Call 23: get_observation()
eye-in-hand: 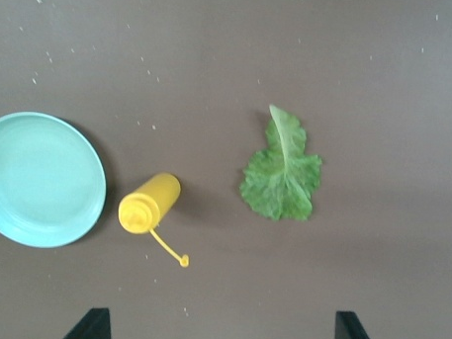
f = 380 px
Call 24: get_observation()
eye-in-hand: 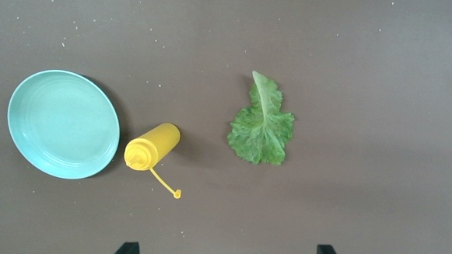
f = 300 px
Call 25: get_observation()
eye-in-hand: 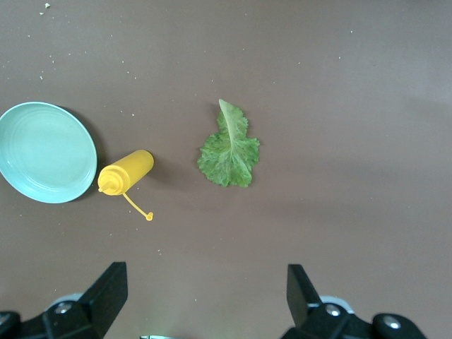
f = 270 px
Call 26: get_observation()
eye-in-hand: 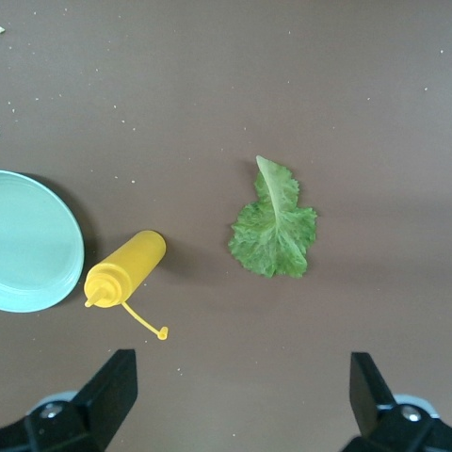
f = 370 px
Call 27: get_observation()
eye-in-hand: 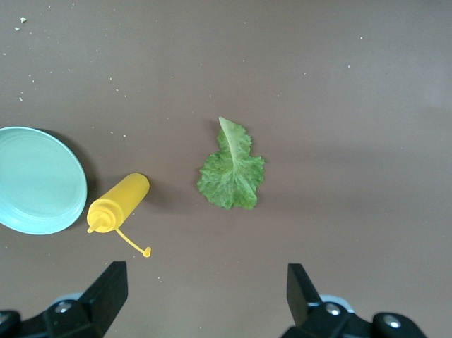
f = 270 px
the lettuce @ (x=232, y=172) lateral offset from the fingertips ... right: 2cm
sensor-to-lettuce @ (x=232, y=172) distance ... 47cm
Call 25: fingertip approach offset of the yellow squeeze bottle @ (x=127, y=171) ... 26cm
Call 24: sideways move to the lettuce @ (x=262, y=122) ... right: 3cm
